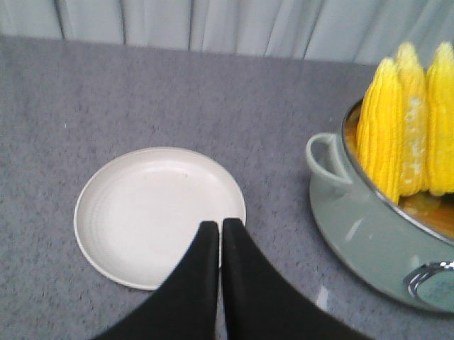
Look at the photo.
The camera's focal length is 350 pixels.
Should the hand be moved left or right to match up with the white plate at pixel (142, 207)?
Left

how far left-right is the bright yellow husked corn cob at pixel (440, 72) relative to the hand
(Unit: m) No need to be exact.
0.26 m to the right

Along the gripper's forward direction, how far do the fingertips have left to the bright yellow husked corn cob at pixel (440, 72) in m? No need to be exact.
0.31 m

How far must the end effector move forward until its tips are level with the white plate at pixel (142, 207) in m? No need to be exact.
0.28 m

